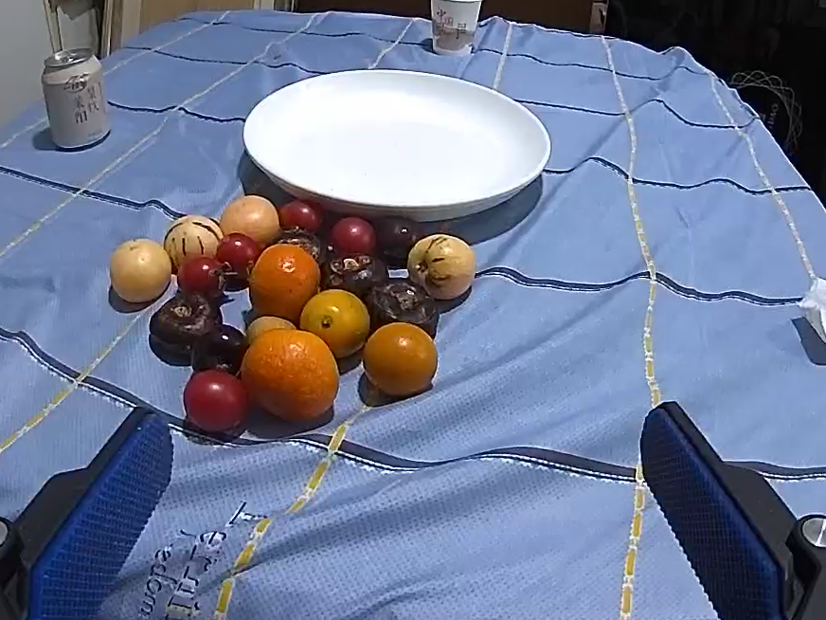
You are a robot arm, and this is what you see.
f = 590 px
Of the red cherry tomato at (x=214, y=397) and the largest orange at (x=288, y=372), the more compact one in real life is the red cherry tomato.
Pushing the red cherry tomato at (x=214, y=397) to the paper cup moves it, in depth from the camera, farther
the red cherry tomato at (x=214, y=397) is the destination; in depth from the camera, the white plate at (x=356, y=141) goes closer
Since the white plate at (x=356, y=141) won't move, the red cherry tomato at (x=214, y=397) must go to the right in the image to meet it.
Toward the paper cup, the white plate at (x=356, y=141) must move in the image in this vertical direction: up.
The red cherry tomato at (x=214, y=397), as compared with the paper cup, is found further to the left in the image.
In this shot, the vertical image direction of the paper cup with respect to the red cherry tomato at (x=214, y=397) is up.
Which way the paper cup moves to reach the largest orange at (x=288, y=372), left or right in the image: left.
